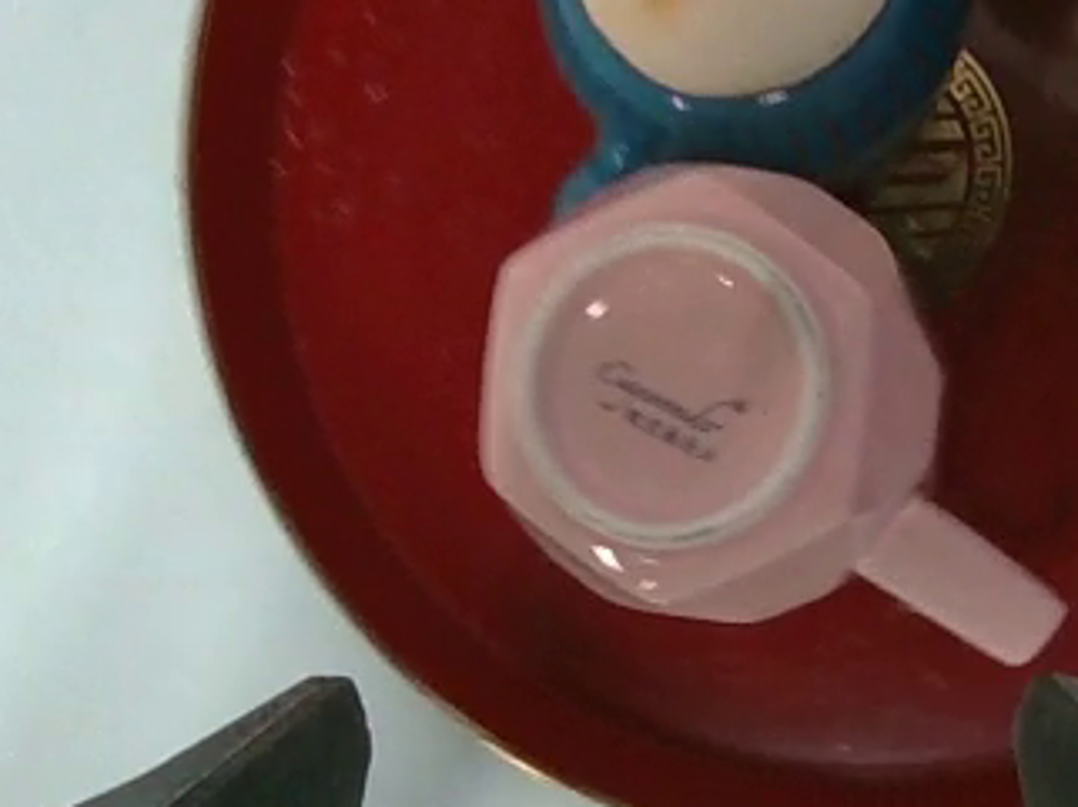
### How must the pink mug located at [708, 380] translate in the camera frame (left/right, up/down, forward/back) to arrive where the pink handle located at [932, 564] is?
1.5 inches right; 1.0 inches down; 1.2 inches forward

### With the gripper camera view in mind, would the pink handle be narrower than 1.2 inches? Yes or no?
Yes

